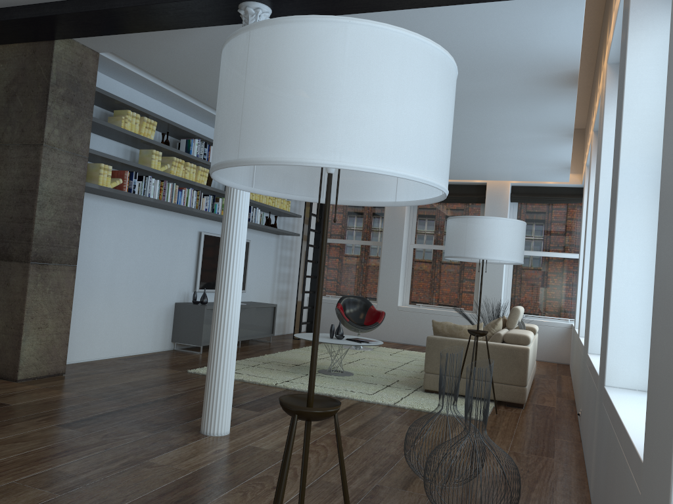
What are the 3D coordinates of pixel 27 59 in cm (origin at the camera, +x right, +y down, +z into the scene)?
(-268, -168, 507)

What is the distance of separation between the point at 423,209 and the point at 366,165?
977 centimetres

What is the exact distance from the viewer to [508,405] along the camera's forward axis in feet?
18.5

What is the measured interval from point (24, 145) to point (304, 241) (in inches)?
212

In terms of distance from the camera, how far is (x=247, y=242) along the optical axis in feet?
29.2

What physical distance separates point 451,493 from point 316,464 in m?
0.82

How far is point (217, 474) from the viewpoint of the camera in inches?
122

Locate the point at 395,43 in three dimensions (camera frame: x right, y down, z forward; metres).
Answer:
(0.14, -0.51, 1.43)

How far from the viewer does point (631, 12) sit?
297 centimetres

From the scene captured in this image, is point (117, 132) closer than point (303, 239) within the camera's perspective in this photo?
Yes

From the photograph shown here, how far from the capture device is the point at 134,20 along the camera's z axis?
4.37m

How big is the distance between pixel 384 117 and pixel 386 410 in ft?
13.0

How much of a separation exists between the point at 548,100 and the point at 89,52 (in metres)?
4.34

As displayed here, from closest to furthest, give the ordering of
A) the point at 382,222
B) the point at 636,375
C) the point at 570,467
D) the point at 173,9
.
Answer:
1. the point at 636,375
2. the point at 570,467
3. the point at 173,9
4. the point at 382,222

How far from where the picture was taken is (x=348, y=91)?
140 centimetres

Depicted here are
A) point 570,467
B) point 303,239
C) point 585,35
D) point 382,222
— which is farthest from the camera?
point 382,222

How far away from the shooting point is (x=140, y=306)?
6825 millimetres

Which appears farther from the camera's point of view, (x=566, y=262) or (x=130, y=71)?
(x=566, y=262)

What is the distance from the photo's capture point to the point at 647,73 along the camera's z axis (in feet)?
9.61

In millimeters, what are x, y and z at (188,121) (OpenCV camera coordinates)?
(-1885, -1675, 7447)

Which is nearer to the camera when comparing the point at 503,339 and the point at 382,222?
the point at 503,339

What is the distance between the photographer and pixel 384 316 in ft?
30.3

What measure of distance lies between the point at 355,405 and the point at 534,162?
500 cm
